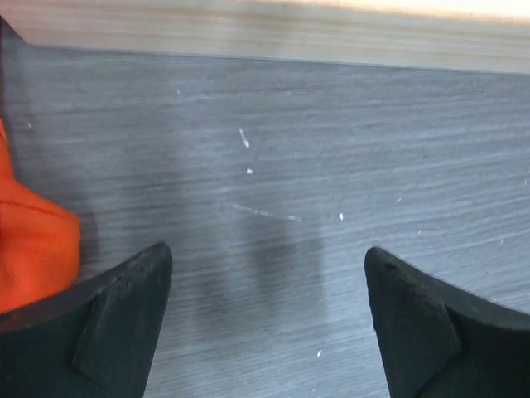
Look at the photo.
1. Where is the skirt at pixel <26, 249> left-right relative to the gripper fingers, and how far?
Just about 90 millimeters to the left.
